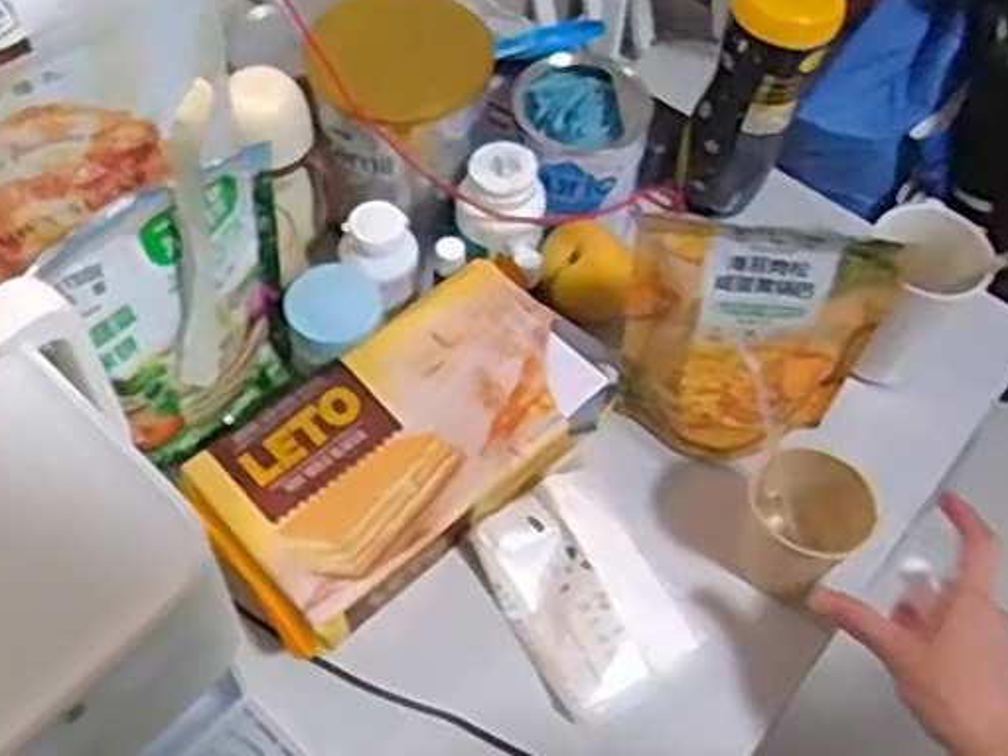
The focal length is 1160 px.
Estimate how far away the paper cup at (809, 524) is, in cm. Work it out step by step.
Opposite edges: (800, 447), (800, 600)
Actual span ≈ 9.4 cm
Span in the image = 600 - 447 = 153 px
Distance from the camera = focal length * actual span / span in the image = 1160 * 9.4 / 153 = 71.3 cm
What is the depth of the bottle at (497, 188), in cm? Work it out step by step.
Opposite edges: (493, 141), (493, 255)
Actual span ≈ 8.1 cm
Span in the image = 255 - 141 = 114 px
Distance from the camera = focal length * actual span / span in the image = 1160 * 8.1 / 114 = 82.4 cm
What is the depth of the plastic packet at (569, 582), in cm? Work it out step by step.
Opposite edges: (510, 502), (639, 696)
Actual span ≈ 14.7 cm
Span in the image = sqrt((639 - 510)^2 + (696 - 502)^2) = 233 px
Distance from the camera = focal length * actual span / span in the image = 1160 * 14.7 / 233 = 73.2 cm
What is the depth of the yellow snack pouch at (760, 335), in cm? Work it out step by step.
Opposite edges: (626, 301), (896, 301)
Actual span ≈ 17.2 cm
Span in the image = 896 - 626 = 270 px
Distance from the camera = focal length * actual span / span in the image = 1160 * 17.2 / 270 = 73.9 cm
